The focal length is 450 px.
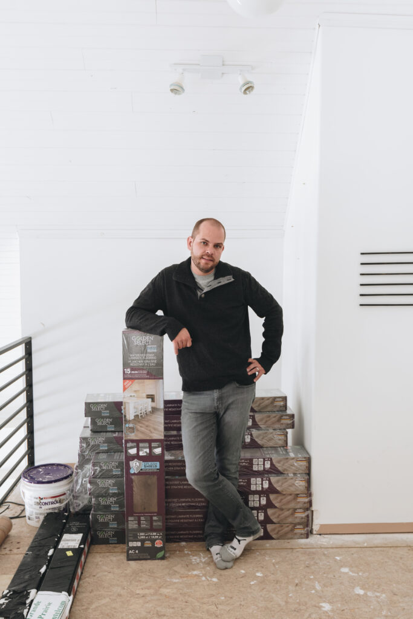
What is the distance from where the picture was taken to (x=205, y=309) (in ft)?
6.59

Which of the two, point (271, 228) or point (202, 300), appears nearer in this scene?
point (202, 300)

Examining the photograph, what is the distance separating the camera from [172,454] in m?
2.26

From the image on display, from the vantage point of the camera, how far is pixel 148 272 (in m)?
3.01

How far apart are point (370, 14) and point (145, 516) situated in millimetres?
2484

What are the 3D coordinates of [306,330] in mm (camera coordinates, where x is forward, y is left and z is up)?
(2344, -520, -108)

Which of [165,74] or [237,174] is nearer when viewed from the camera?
[165,74]

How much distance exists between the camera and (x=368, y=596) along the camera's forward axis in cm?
177

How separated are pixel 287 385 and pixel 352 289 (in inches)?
36.1

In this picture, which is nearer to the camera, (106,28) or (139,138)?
(106,28)

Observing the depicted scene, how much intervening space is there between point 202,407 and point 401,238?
1.24m

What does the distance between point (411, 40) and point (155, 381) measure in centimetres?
196

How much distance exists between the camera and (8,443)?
408cm

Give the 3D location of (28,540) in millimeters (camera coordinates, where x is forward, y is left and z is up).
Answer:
(2186, 862, -1114)

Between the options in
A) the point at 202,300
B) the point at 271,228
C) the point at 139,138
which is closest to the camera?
the point at 202,300

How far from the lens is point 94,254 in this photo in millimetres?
2977

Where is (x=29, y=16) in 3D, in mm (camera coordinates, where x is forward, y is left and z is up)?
(2004, 782, 1300)

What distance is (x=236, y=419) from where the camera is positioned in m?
2.01

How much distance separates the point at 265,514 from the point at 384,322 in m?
1.10

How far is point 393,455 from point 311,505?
47 centimetres

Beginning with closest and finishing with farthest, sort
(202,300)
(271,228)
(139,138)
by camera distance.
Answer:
1. (202,300)
2. (139,138)
3. (271,228)

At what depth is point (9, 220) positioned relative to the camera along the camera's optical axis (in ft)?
9.41

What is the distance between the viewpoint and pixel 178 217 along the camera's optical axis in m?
2.86
